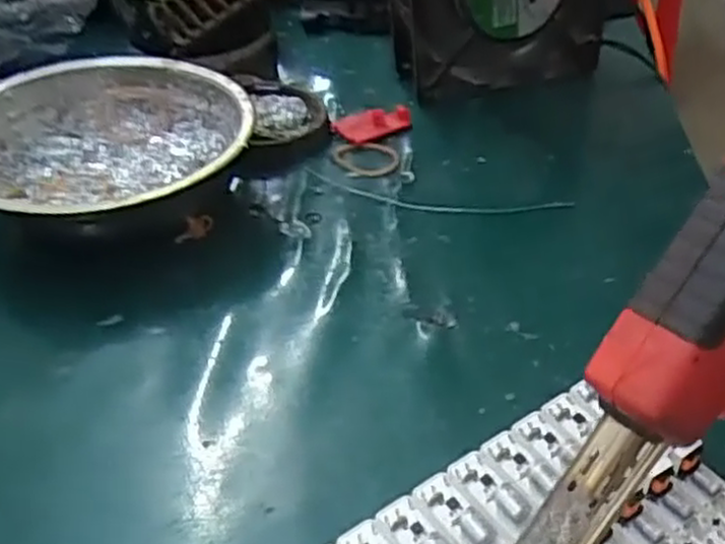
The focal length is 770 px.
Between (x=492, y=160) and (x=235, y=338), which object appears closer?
(x=235, y=338)

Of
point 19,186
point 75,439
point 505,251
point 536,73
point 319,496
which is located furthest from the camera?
point 536,73

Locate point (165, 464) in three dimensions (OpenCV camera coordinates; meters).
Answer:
(-0.066, 0.068, 0.280)

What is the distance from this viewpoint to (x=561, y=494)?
0.18m

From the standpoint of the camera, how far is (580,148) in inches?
16.66

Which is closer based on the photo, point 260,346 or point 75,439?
point 75,439

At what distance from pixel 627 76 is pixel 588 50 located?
3.0 centimetres

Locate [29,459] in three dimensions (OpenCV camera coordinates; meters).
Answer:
(-0.111, 0.066, 0.287)

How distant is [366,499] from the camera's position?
0.853 feet

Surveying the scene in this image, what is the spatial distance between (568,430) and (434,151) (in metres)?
0.19

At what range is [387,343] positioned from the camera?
0.32 metres

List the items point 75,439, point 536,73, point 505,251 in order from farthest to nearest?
point 536,73 → point 505,251 → point 75,439

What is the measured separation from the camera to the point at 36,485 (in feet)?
0.92

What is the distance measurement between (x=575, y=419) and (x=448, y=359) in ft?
0.19

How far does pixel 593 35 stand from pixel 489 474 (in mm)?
312

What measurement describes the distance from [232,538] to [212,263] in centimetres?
15.2

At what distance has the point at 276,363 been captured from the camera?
31.2 cm

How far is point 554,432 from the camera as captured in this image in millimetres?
271

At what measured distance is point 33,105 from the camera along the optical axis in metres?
0.42

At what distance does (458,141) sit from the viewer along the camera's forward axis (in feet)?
1.40

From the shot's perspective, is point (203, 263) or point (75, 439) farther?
point (203, 263)

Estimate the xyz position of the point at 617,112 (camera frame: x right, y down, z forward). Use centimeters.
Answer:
(15.2, -9.5, 45.1)
